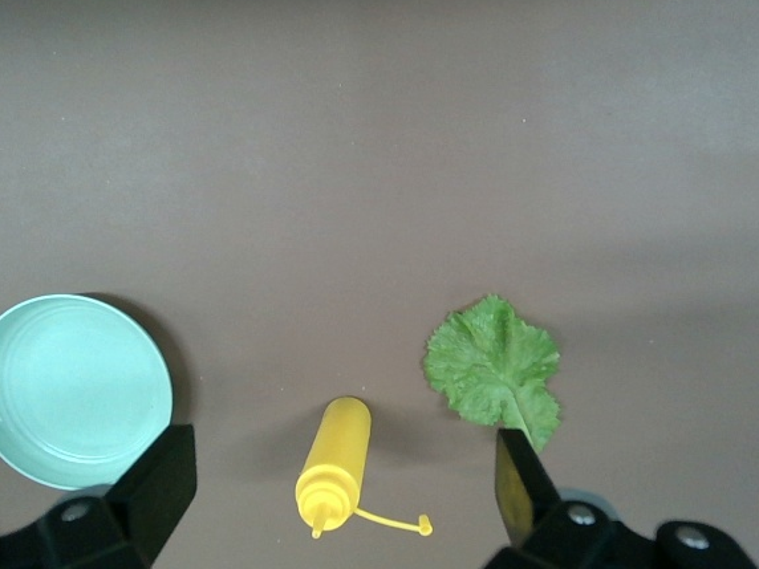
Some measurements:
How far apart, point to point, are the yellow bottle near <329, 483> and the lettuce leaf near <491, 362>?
19.7 centimeters.
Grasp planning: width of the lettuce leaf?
14.6 centimeters.
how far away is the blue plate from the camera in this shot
51.2 centimeters.
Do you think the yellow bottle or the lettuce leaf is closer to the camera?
The yellow bottle.
